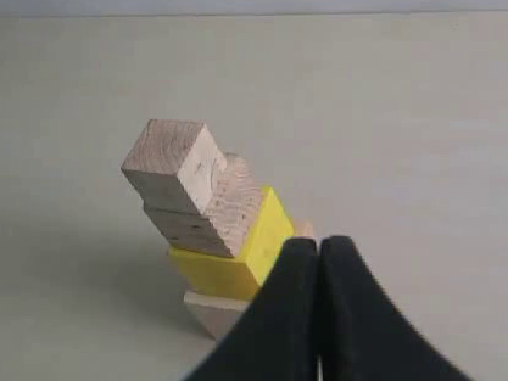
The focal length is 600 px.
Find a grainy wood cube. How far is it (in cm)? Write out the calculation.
Pixel: (173, 166)
Edges: (134, 145), (217, 183)
Size in the image = sqrt((217 - 134)**2 + (183 - 145)**2) = 91 px
True size ~ 5.4 cm
Distance = focal length * true size / size in the image = 600 * 5.4 / 91 = 35.6 cm
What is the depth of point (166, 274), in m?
0.557
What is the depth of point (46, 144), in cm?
71.9
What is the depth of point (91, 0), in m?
0.860
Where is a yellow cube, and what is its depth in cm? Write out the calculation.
Pixel: (235, 278)
Edges: (192, 286), (289, 222)
Size in the image = sqrt((289 - 192)**2 + (286 - 222)**2) = 116 px
True size ~ 8.3 cm
Distance = focal length * true size / size in the image = 600 * 8.3 / 116 = 42.9 cm
